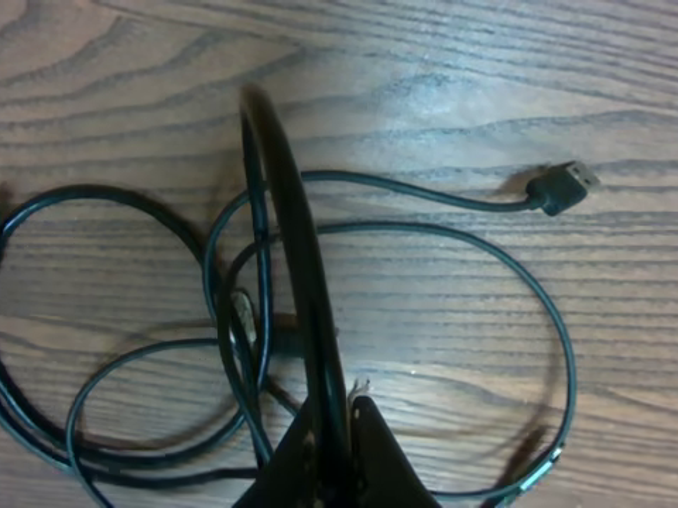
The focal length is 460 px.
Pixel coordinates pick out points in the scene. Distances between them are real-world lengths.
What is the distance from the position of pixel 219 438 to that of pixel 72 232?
0.353ft

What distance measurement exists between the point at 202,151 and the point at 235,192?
1.9 centimetres

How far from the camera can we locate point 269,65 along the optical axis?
16.9 centimetres

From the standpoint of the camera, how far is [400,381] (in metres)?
0.20

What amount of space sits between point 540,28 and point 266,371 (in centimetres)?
17.2

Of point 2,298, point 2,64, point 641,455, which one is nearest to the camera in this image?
point 2,64

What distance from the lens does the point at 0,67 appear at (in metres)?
0.17

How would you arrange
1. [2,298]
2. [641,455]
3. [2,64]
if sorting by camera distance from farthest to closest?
[641,455], [2,298], [2,64]

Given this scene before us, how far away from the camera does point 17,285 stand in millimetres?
188

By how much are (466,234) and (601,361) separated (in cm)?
8.9

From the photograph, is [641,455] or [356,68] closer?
[356,68]

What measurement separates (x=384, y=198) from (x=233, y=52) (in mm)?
78

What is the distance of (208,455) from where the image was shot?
0.692 feet

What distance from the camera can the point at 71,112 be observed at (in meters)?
0.17

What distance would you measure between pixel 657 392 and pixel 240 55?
233mm

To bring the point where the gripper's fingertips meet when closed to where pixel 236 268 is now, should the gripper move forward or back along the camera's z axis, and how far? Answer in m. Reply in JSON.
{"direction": "forward", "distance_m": 0.091}

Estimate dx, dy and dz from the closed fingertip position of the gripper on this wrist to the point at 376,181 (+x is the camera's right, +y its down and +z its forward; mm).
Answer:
(14, -62, 83)

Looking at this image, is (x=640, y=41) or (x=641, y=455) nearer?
(x=640, y=41)

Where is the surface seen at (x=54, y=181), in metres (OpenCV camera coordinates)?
(-0.110, -0.028, 0.178)

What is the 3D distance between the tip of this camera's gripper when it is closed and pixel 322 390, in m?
0.03

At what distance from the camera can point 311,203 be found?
182 millimetres

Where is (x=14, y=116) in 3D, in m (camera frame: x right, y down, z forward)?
(-0.120, -0.051, 0.171)

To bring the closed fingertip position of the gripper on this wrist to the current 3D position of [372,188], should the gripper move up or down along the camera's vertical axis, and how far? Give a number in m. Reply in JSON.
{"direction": "up", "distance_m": 0.060}

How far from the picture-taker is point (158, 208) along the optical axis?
181 millimetres

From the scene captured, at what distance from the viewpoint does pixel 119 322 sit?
19.3 cm

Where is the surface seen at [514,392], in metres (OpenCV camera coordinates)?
(0.080, 0.063, 0.207)
